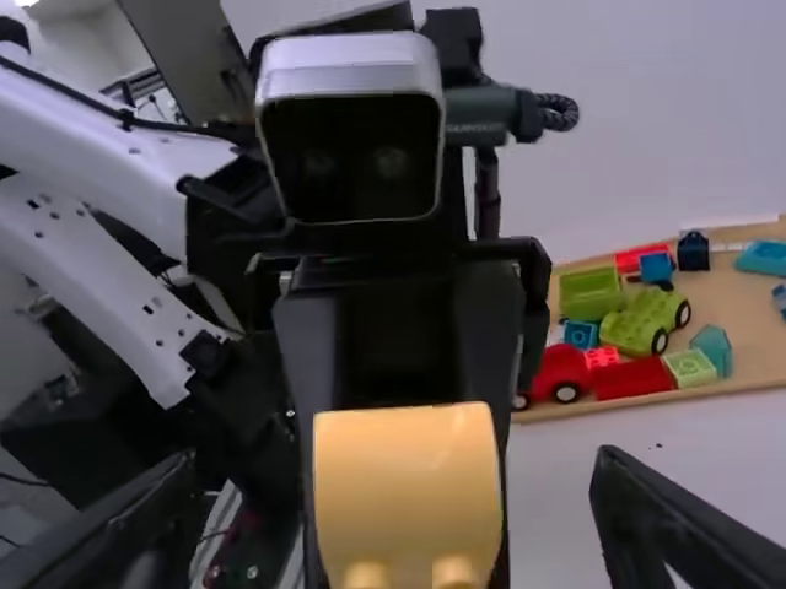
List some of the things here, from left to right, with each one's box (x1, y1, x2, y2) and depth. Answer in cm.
wooden tray: [512, 215, 786, 423]; 49.4 cm
blue toy block: [564, 321, 598, 351]; 51.1 cm
red toy block: [585, 346, 620, 372]; 47.2 cm
red toy block: [592, 356, 675, 401]; 43.6 cm
green toy car: [599, 287, 691, 357]; 48.1 cm
red toy block: [615, 242, 669, 275]; 61.5 cm
blue toy block: [640, 253, 673, 283]; 55.7 cm
teal toy block: [662, 348, 718, 389]; 42.4 cm
dark blue toy block: [678, 231, 710, 271]; 55.1 cm
blue toy block: [689, 325, 732, 378]; 42.6 cm

